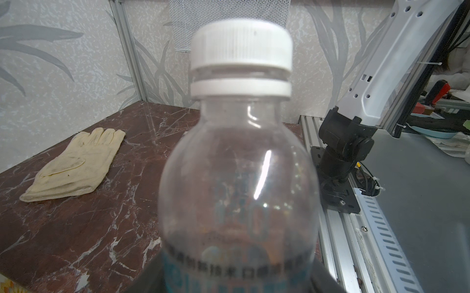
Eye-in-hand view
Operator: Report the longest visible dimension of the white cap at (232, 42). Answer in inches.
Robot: It measures roughly 1.3 inches.
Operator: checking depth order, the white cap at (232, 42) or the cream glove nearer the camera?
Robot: It looks like the white cap is nearer.
